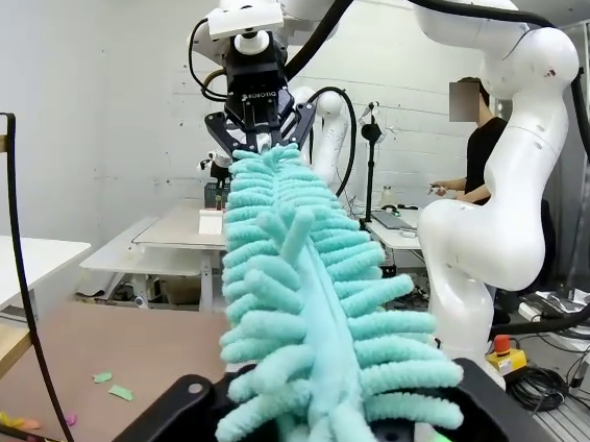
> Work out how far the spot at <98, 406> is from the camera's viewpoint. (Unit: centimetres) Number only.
40.5
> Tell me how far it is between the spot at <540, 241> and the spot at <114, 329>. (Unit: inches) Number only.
27.9
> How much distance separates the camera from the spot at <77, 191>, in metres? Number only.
2.487
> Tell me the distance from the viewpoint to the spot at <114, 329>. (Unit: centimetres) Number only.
60.8
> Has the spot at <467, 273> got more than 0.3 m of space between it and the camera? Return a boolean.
True
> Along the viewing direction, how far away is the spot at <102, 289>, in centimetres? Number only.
248.3
